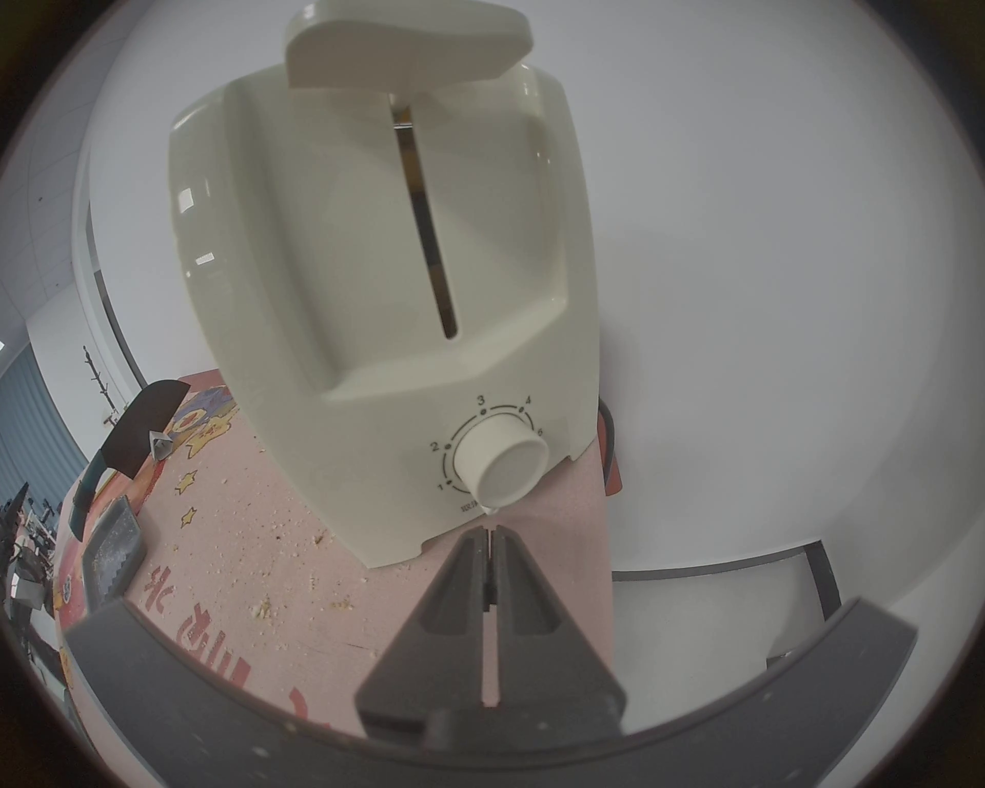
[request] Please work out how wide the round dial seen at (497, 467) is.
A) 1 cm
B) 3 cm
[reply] B
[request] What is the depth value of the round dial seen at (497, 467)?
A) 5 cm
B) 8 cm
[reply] B
